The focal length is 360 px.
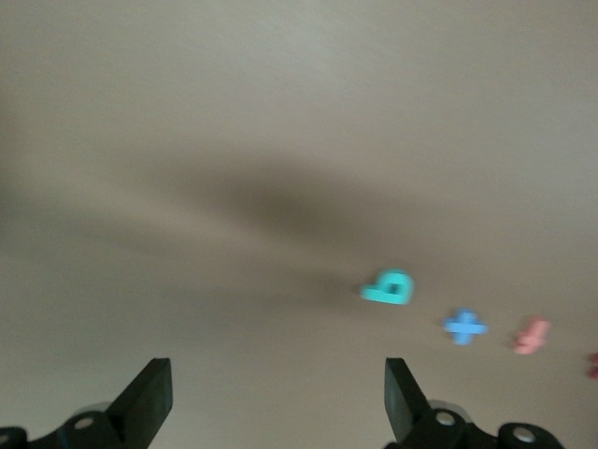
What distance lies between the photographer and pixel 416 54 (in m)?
0.22

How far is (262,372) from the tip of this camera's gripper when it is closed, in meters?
0.14

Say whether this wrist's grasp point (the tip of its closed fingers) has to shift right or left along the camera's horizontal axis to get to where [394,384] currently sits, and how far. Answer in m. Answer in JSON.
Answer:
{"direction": "right", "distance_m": 0.044}

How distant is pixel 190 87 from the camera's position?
22.2 cm

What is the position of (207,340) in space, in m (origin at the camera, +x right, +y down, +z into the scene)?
(-0.073, 0.088, 0.282)

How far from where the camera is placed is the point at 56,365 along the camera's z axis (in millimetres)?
282

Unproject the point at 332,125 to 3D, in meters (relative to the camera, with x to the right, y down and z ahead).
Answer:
(0.020, -0.066, 0.234)

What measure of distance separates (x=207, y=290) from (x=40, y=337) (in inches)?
5.31

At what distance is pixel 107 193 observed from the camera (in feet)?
0.79

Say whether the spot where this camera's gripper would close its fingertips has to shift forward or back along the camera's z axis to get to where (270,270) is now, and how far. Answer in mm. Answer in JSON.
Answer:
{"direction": "forward", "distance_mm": 101}

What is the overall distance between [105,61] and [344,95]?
0.15m

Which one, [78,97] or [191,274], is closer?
[78,97]

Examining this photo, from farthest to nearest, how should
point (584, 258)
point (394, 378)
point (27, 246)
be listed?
point (584, 258) > point (27, 246) > point (394, 378)

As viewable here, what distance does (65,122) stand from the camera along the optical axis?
0.23 metres

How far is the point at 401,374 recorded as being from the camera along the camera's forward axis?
0.13m

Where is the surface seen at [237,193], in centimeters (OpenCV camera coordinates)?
(-4.3, -2.4, 24.5)

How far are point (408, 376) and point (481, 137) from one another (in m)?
0.18

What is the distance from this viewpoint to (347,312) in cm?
28.0

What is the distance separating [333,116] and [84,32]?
0.508 ft

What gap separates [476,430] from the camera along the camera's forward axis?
0.345 feet

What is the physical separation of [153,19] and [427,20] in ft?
0.53

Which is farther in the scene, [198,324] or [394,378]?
[198,324]

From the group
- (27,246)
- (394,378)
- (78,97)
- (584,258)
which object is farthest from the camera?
(584,258)

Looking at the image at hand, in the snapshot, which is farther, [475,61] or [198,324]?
[198,324]

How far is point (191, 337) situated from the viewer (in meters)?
0.28

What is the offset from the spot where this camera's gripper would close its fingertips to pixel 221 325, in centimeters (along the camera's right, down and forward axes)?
(-5.1, 1.2, 11.4)
